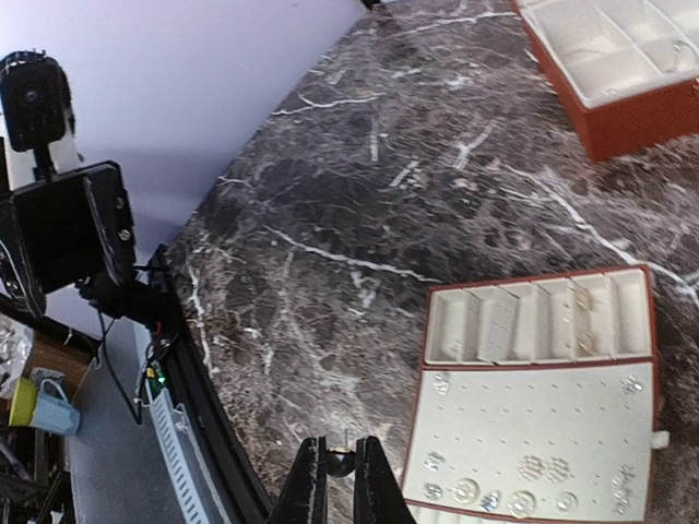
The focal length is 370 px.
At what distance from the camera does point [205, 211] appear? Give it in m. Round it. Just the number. 0.65
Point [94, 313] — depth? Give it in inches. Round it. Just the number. 28
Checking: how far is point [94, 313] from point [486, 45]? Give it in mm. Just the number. 878
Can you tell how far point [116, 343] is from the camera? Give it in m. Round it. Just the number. 0.65
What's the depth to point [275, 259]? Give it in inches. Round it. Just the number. 17
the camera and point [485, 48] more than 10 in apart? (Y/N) Y
